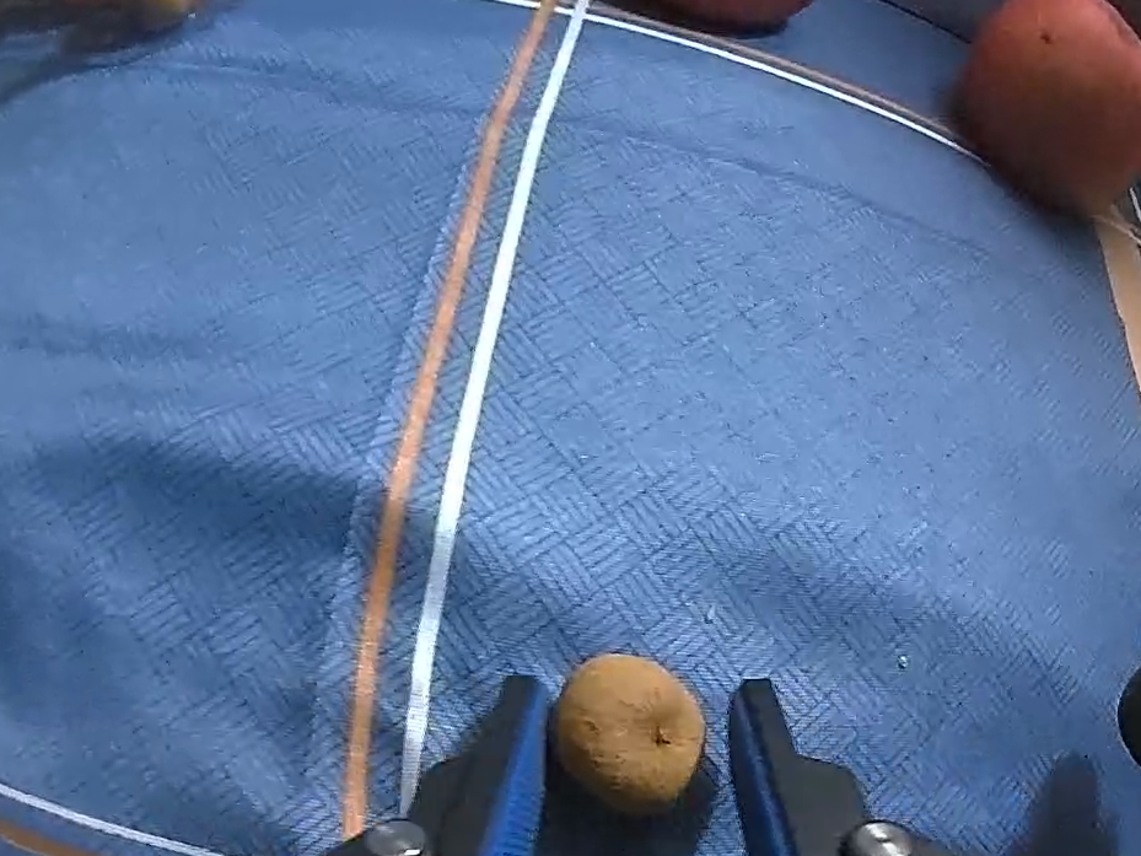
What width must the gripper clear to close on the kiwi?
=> 25 mm
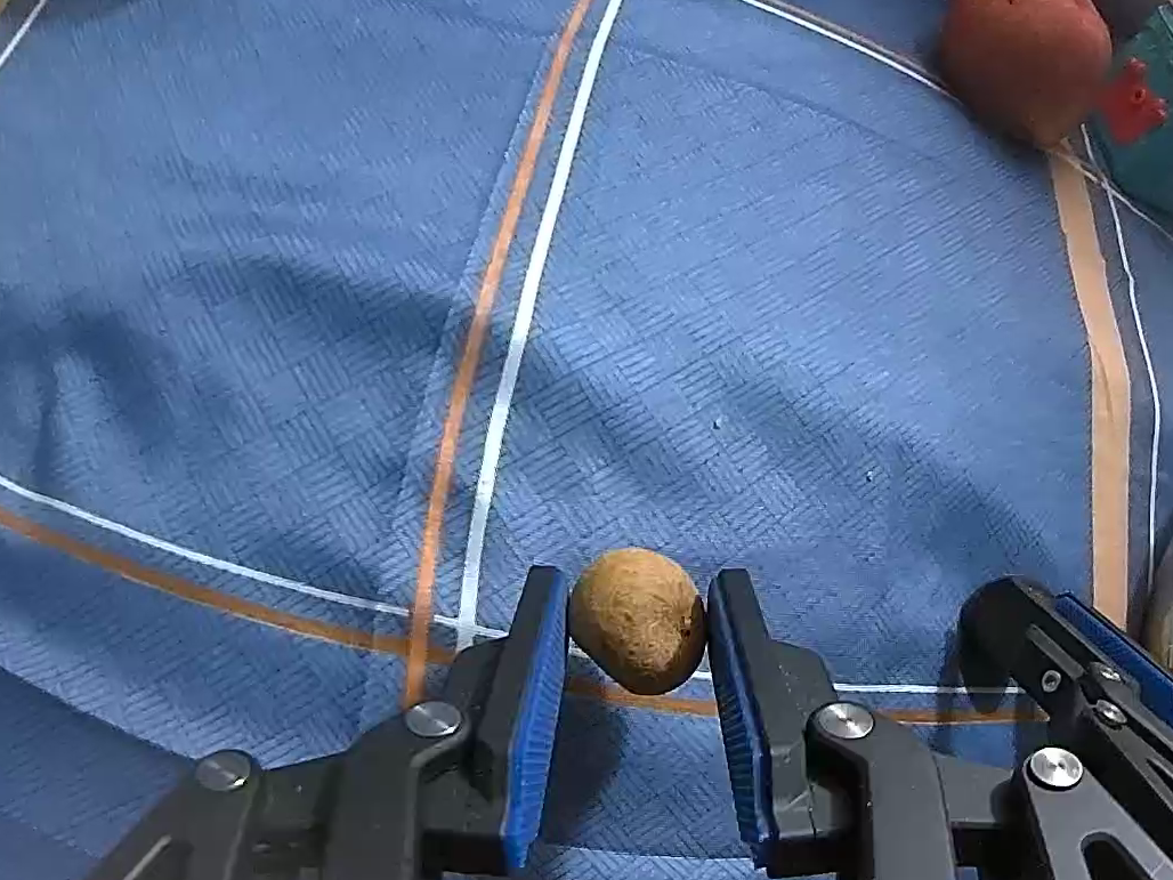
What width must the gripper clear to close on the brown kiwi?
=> 26 mm
